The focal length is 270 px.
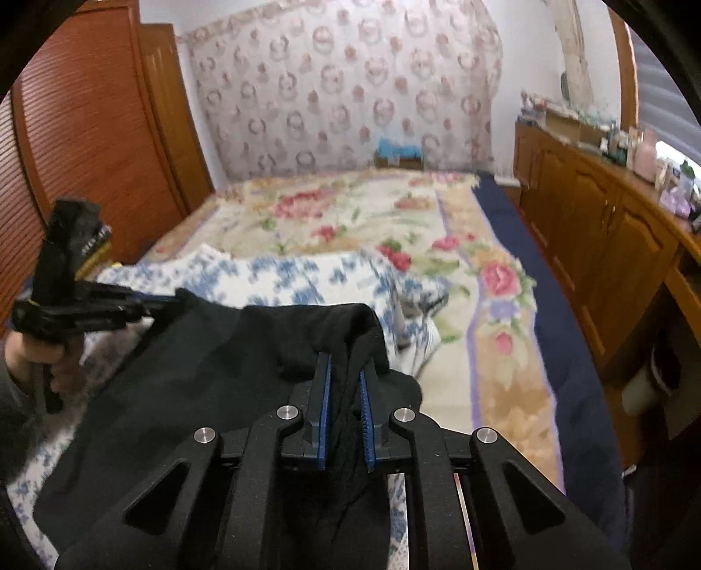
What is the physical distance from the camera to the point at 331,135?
5.590 ft

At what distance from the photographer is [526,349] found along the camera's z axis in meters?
0.435

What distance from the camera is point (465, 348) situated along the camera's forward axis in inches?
18.10

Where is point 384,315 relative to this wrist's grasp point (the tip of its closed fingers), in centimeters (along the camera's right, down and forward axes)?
(3.1, -1.7, 8.0)

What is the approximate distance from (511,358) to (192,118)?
249.2cm

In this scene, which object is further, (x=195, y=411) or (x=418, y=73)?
(x=418, y=73)

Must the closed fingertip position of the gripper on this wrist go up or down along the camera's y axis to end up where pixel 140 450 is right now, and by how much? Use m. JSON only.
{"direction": "down", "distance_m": 0.068}

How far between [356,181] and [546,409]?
1139mm

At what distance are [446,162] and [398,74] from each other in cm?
71.5

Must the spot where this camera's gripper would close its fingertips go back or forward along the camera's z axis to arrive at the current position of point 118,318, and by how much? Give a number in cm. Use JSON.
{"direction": "forward", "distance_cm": 3.2}

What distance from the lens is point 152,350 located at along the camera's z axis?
19.0 centimetres

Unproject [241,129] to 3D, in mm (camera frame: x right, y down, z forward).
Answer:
(-793, -1261, 1725)

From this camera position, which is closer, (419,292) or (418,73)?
(419,292)

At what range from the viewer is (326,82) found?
1435mm

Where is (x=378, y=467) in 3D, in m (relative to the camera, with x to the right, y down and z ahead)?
(0.010, 0.048, 0.062)

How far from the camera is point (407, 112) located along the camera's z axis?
1497 mm

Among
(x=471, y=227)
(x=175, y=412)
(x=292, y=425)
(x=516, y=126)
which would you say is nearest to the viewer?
(x=292, y=425)

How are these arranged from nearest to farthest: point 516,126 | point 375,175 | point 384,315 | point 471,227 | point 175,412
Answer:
point 175,412 < point 384,315 < point 471,227 < point 375,175 < point 516,126

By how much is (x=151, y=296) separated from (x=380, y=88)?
186.6cm

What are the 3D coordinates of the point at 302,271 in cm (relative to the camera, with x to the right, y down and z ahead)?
(-4.0, -2.0, 26.9)

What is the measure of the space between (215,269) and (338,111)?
69.63 inches

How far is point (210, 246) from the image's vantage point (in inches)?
35.88

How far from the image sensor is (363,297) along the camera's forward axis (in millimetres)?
228

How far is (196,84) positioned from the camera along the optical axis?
1.439 m

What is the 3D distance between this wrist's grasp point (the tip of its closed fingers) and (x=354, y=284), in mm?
121

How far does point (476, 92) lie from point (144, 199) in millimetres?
2013

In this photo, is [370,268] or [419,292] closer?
[370,268]
